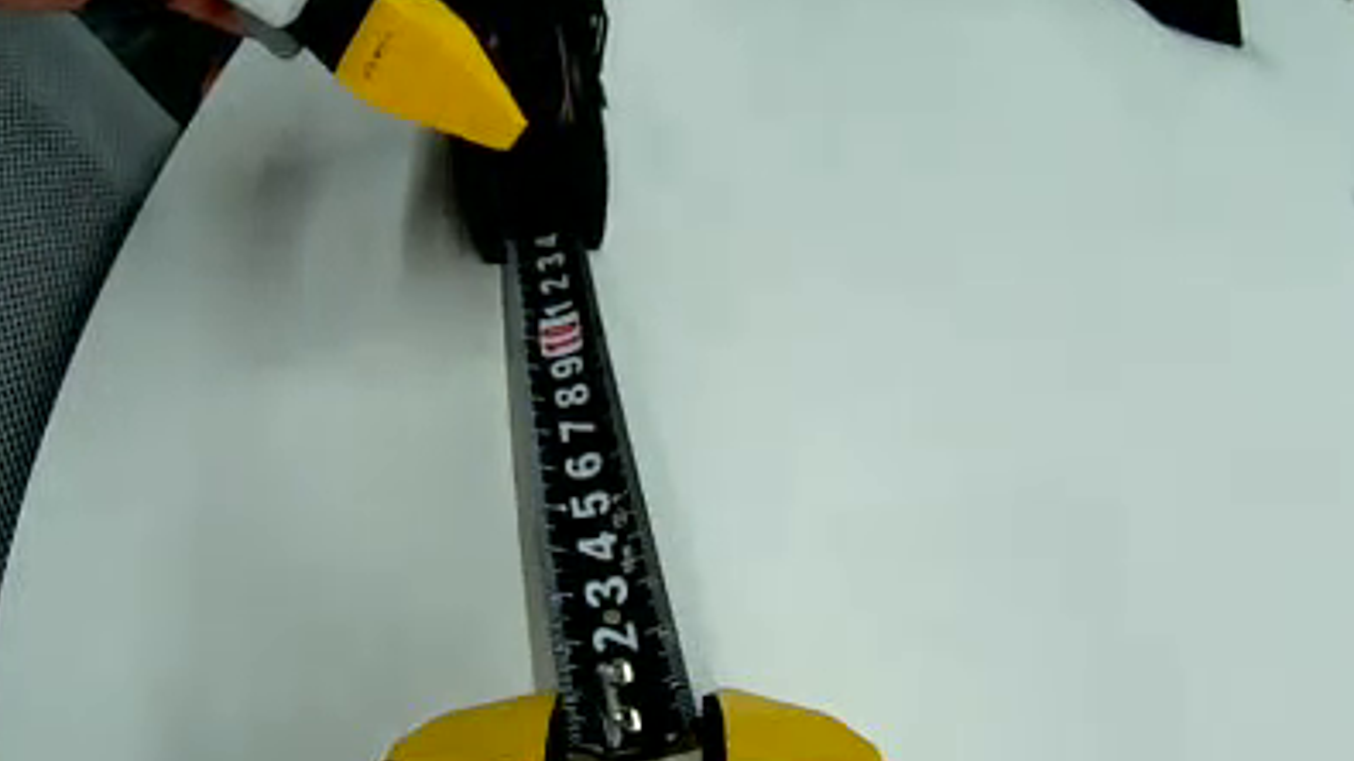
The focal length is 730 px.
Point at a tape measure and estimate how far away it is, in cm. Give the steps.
Position in the image: (584, 526)
Endpoints: (522, 513), (639, 487)
Span in the image = √((639 − 522)² + (513 − 487)²) = 120 px
Actual span ≈ 2.5 cm
Depth = focal length × actual span / span in the image = 730 × 2.5 / 120 = 15.2 cm
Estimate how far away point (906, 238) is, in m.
0.21
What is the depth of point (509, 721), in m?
0.09
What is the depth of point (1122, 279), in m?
0.20
